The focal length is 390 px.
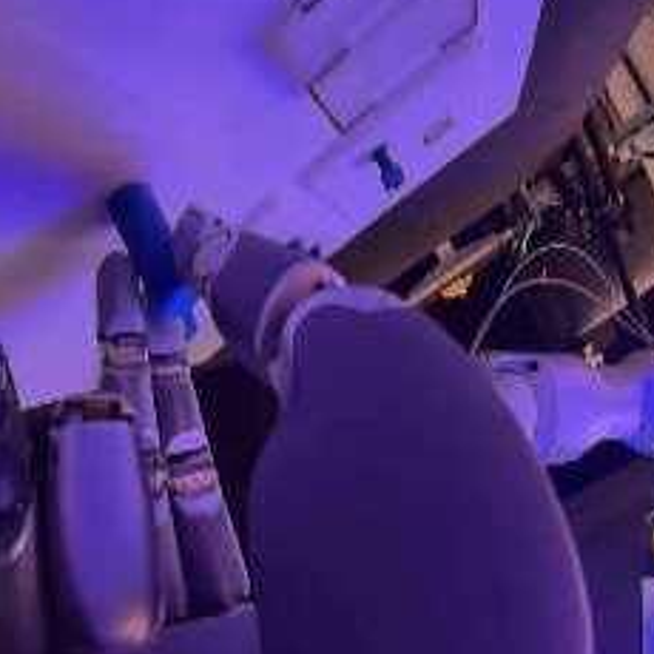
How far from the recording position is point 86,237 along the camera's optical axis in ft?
0.431

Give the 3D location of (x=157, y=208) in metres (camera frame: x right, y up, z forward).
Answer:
(-0.058, 0.035, 0.123)

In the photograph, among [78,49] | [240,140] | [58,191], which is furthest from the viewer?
[240,140]

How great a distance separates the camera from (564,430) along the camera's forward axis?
0.398 meters

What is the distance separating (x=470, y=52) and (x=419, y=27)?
86 mm

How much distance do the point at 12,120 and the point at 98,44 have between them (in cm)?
2.8

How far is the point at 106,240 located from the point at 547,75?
1.130 ft

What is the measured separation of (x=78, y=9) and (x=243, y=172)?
10.6cm

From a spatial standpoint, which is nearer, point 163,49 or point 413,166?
point 163,49

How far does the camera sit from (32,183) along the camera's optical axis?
0.093m

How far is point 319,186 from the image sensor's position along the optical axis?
0.736 feet

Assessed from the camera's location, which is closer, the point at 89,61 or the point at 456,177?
the point at 89,61

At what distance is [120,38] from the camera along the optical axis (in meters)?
0.081

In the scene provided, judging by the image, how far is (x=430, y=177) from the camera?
13.51 inches

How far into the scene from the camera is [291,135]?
17.0 cm

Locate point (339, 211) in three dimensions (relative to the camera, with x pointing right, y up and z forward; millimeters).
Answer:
(10, 68, 278)

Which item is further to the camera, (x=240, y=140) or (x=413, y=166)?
(x=413, y=166)

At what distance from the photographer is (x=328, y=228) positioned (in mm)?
295

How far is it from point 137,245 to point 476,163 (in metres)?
0.374

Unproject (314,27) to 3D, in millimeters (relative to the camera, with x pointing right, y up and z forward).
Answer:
(-1, 74, 107)

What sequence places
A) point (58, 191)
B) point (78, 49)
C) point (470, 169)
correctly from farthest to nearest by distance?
point (470, 169) > point (58, 191) > point (78, 49)

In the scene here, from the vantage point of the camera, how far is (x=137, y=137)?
11.2cm

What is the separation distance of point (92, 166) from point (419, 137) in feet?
0.659
